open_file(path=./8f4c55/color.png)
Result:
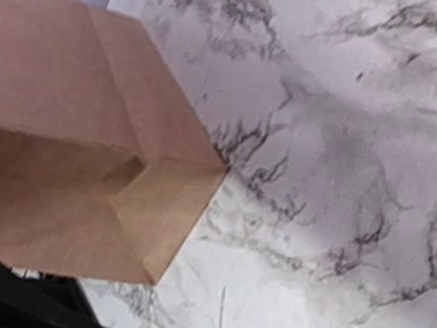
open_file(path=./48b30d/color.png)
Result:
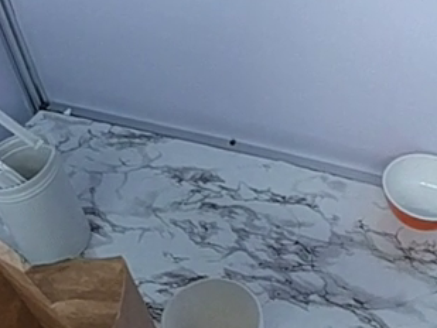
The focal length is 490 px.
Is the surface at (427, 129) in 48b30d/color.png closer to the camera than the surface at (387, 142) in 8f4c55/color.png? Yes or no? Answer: No
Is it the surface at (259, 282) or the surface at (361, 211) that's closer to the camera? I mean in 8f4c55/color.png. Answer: The surface at (361, 211)
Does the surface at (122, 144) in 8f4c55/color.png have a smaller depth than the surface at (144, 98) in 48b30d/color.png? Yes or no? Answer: Yes
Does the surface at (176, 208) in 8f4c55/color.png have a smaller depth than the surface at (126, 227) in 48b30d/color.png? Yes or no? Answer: Yes
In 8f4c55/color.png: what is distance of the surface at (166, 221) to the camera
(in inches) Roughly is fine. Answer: 13 in
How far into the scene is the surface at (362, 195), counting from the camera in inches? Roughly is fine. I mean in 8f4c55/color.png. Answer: 9 in
